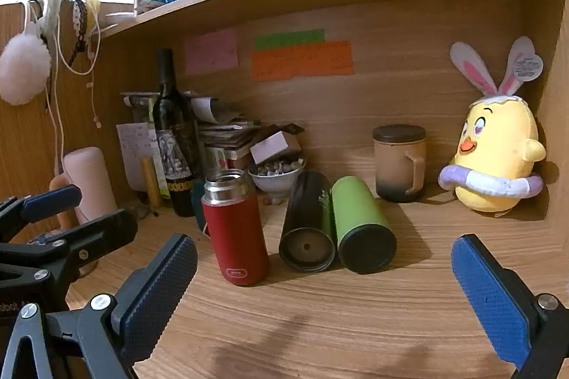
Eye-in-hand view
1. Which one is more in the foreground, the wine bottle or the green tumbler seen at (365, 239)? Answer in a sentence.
In this photo, of the wine bottle and the green tumbler seen at (365, 239), the one closer to the camera is the green tumbler.
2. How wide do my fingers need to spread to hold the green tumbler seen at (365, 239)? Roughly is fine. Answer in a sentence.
A gripper closing on the green tumbler seen at (365, 239) needs an opening of about 2 inches.
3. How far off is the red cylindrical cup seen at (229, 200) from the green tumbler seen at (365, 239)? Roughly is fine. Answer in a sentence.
The segment joining the green tumbler seen at (365, 239) and the red cylindrical cup seen at (229, 200) has a length of 6 inches.
